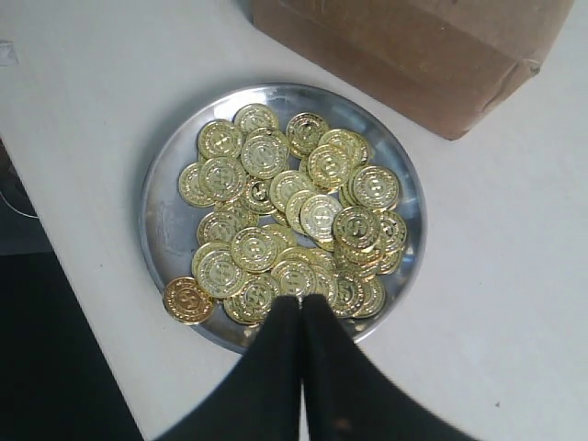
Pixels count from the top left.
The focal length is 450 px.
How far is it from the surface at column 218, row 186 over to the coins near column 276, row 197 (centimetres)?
Approximately 4.3 cm
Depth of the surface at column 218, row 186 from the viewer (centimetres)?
Approximately 33.1 cm
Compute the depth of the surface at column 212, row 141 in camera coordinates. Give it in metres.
Approximately 0.340 m
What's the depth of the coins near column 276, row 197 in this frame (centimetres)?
Approximately 33.3 cm
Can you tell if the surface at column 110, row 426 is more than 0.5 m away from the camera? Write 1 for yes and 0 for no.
0
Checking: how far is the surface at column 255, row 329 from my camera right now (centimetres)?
Approximately 30.3 cm
